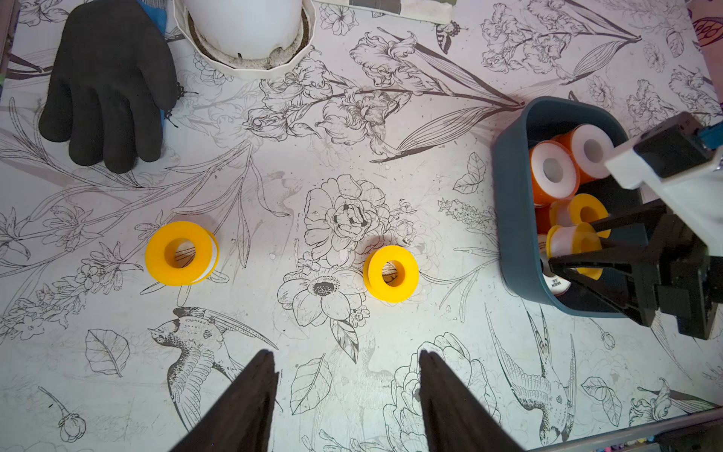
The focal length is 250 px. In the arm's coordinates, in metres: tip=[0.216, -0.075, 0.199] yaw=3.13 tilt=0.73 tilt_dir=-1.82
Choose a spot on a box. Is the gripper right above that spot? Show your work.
Box: pixel (514, 203)
Going straight down, the gripper lands at: (314, 313)
Gap right in the picture ≈ 0.234 m
Gap up in the picture ≈ 0.117 m
Picture right, in the arm's axes = (cos(yaw), sin(yaw)) = (cos(3.13), sin(3.13)) = (-1.000, 0.012)
Picture up, in the arm's axes = (-sin(yaw), cos(yaw)) = (-0.012, -1.000)
Move = gap right × picture right + gap up × picture up = 0.234 × (-1.000, 0.012) + 0.117 × (-0.012, -1.000) = (-0.235, -0.114) m
Goal = tip + move = (0.216, -0.075) + (-0.235, -0.114) = (-0.019, -0.189) m
Distance to move = √((-0.235)² + (-0.114)²) = 0.261 m
Lined up (within 0.02 m)? 0.261 ≥ 0.02, so no
